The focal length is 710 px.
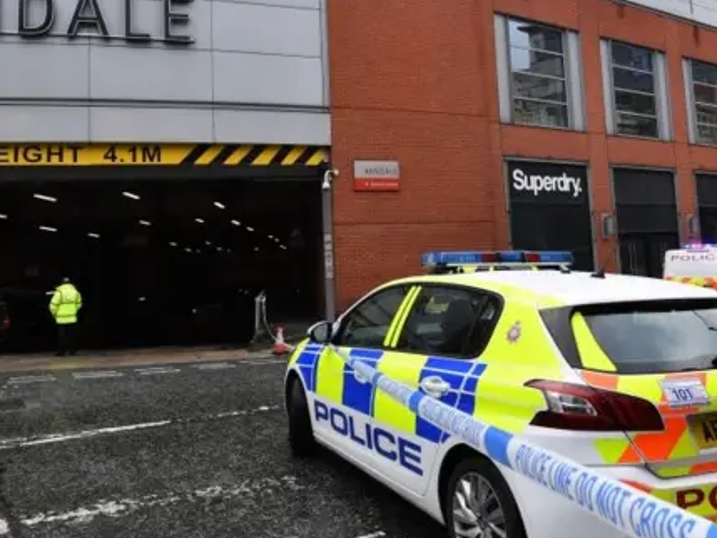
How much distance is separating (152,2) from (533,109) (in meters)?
10.8

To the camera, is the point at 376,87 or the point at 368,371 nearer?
the point at 368,371

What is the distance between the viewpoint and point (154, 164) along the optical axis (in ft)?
50.8

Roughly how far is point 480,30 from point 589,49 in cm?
499

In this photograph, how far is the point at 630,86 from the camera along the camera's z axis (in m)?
22.9

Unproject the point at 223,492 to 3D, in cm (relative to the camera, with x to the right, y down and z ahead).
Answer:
(-93, 154, 498)

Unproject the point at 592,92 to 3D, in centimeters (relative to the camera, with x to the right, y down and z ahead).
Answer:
(721, -543, 2157)

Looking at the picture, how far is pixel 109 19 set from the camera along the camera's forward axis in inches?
600

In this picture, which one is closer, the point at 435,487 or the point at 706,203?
the point at 435,487

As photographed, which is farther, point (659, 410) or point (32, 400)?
point (32, 400)

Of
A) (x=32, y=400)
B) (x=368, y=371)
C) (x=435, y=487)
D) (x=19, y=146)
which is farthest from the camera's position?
(x=19, y=146)

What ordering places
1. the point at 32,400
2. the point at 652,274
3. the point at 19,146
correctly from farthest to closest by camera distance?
the point at 652,274, the point at 19,146, the point at 32,400

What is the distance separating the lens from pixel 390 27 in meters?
17.1

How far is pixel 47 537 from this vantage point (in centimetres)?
424

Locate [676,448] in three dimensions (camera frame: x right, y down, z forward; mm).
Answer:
(1360, 768, 3052)

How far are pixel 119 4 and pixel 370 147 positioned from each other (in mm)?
6371

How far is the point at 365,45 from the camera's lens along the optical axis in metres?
16.9

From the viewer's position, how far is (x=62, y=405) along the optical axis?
8531 mm

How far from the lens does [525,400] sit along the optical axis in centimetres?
323

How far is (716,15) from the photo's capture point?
26.6m

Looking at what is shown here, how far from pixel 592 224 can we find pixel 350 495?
18056 millimetres

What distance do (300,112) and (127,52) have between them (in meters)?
3.94

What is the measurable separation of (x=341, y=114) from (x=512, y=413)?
14049 mm
